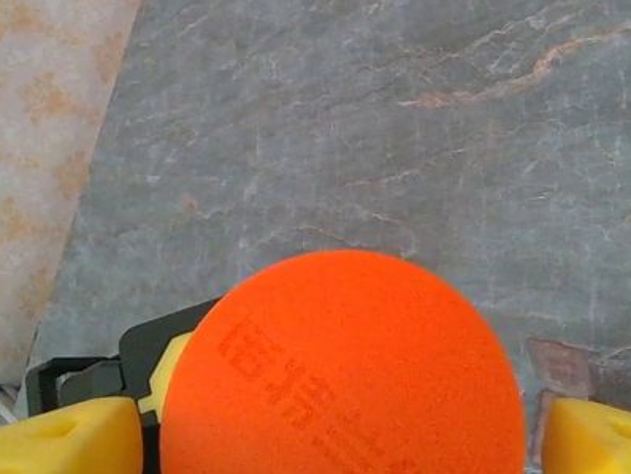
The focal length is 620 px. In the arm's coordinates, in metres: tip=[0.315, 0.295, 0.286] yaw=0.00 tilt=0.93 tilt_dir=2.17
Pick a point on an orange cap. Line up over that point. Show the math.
Orange cap: pixel (343, 441)
Spot straight below the gripper: (343, 427)
Gap right in the picture ≈ 0.007 m
Gap up in the picture ≈ -0.001 m
Picture right, in the arm's axes = (cos(yaw), sin(yaw)) = (cos(0.00), sin(0.00)) = (1.000, 0.000)
Picture up, in the arm's axes = (-sin(yaw), cos(yaw)) = (0.000, 1.000)
Move = gap right × picture right + gap up × picture up = 0.007 × (1.000, 0.000) + (-0.001) × (0.000, 1.000) = (0.007, -0.001) m
Target = tip + move = (0.315, 0.295) + (0.007, -0.001) = (0.322, 0.294) m
Length of the move = √(0.007² + (-0.001)²) = 0.007 m
Lined up before the move (within 0.02 m)? 0.007 < 0.02, so yes
